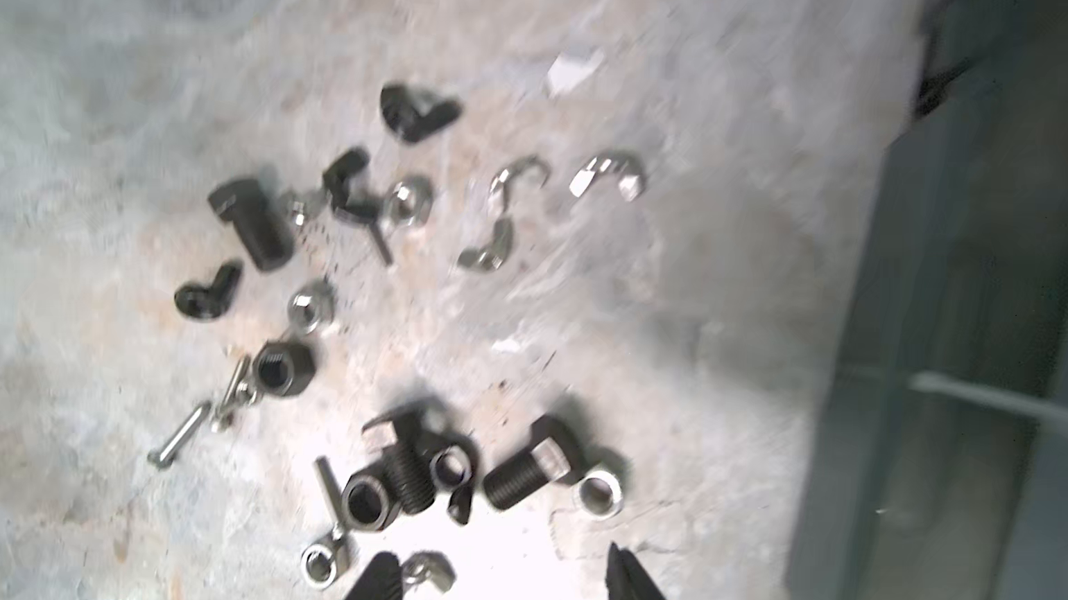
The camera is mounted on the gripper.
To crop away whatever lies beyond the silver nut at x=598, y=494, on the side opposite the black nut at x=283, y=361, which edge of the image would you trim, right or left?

right

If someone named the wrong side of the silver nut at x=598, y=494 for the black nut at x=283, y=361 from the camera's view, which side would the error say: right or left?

right

